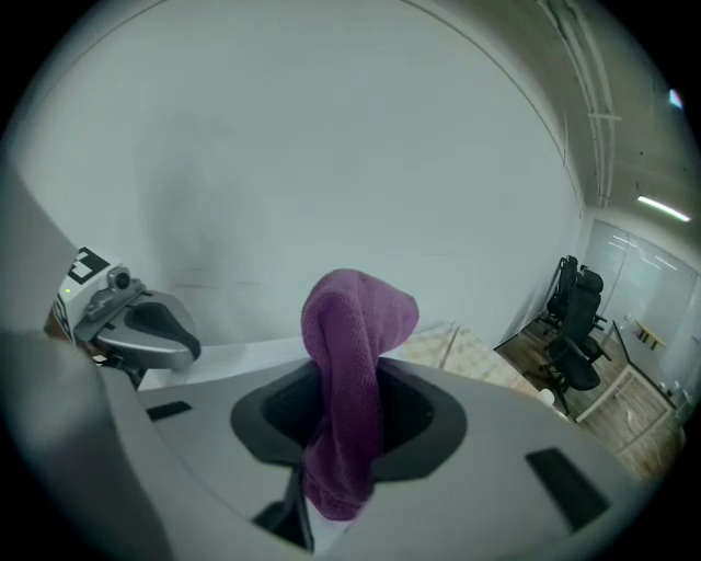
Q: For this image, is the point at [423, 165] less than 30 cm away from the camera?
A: No.
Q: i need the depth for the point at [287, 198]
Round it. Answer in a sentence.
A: I'd estimate 37 cm.
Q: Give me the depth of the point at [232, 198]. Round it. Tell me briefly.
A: 33 cm, roughly.
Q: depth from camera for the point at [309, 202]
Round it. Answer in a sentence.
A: I'd estimate 39 cm.
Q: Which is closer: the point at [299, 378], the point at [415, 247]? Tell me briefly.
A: The point at [299, 378], I think.
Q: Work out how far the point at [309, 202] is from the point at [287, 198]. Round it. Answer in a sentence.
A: They're about 6 cm apart.
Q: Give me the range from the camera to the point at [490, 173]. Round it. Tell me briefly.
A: Roughly 52 cm.
